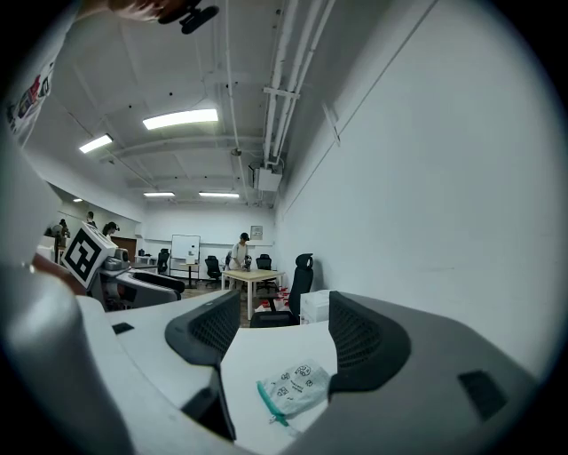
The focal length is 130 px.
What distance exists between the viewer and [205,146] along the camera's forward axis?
2.588m

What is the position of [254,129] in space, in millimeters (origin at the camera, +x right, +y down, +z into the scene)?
(-593, -2076, 2499)

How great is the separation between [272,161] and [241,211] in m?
3.352

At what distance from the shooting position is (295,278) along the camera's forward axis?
154.2 cm

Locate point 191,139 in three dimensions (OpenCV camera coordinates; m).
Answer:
(-2.042, -1.954, 2.376)

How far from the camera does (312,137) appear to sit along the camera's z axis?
1655 millimetres

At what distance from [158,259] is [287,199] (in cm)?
523.6

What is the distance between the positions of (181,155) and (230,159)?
1.366 m

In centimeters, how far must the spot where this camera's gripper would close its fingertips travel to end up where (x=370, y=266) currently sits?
82.0

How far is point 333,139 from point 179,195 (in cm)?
561.8

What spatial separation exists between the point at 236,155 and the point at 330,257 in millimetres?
2269

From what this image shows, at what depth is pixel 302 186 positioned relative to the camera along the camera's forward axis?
212.3 centimetres

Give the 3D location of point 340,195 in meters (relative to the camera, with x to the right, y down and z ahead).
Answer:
(0.491, -0.250, 1.059)

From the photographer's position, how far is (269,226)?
5.582 m

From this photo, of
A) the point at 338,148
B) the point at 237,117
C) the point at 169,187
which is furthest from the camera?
the point at 169,187

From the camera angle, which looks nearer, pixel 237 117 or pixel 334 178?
pixel 334 178

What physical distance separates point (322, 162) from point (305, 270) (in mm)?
1195

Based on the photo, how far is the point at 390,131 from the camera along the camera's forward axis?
523 millimetres

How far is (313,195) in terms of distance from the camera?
1638 millimetres

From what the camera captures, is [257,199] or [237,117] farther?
[257,199]

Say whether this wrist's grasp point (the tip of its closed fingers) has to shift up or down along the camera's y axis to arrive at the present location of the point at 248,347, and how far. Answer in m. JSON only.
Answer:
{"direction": "down", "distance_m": 0.464}

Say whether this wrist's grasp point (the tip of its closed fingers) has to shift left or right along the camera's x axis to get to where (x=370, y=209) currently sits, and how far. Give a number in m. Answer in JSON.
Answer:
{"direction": "right", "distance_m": 0.544}

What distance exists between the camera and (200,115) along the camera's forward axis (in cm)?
134.3

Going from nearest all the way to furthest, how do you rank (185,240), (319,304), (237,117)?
(319,304) < (237,117) < (185,240)

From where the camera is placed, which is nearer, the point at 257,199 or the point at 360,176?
the point at 360,176

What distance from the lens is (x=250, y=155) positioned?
3.045 meters

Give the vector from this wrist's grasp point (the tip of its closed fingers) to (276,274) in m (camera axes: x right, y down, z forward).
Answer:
(-0.106, 0.957, 2.595)
